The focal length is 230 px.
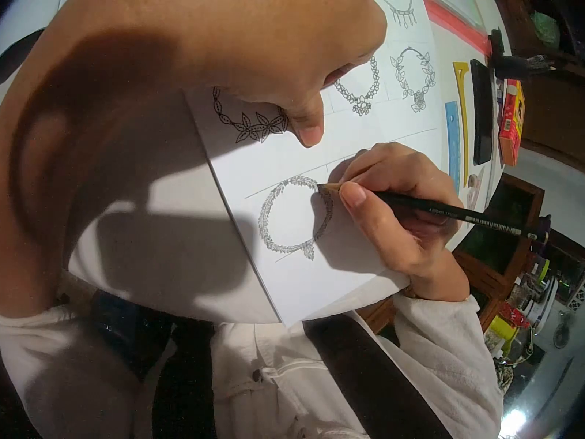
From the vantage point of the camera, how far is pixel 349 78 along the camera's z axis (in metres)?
0.135

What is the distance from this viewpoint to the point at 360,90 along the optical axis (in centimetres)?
14.3

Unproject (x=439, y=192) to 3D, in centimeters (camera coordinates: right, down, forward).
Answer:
(8.3, -1.5, 10.6)

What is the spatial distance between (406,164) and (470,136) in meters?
0.242

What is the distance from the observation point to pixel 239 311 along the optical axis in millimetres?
175

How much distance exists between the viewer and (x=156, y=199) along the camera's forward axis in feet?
0.385

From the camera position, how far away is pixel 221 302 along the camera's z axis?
16.4 centimetres

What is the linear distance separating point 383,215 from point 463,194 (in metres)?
0.250

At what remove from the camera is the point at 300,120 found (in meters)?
0.124

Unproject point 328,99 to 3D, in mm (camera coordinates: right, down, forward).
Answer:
(26, -82, 137)

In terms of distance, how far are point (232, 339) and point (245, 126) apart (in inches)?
9.13

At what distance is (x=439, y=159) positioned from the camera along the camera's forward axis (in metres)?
0.200

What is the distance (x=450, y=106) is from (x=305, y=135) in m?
0.201

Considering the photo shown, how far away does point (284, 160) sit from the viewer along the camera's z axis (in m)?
0.142

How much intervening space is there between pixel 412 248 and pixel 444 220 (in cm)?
3.0

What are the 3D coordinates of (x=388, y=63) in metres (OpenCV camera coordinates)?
(0.081, -0.128, 0.140)

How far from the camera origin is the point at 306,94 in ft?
0.369
